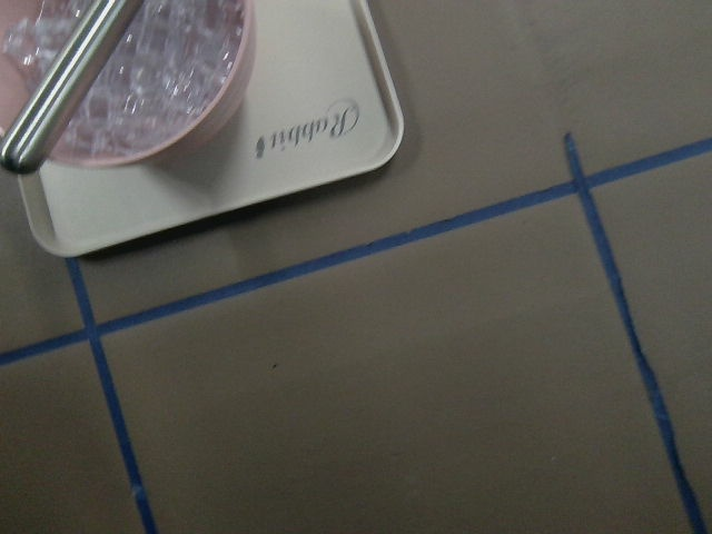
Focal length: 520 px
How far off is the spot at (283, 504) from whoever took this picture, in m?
Around 0.403 meters
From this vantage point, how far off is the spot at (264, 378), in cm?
Around 40.6 centimeters
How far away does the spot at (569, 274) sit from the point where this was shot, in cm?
Around 38.6 centimeters
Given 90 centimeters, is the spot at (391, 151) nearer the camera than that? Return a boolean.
True
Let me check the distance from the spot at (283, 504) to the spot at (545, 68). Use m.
Around 0.390 meters
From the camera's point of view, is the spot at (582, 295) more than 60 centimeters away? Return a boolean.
False
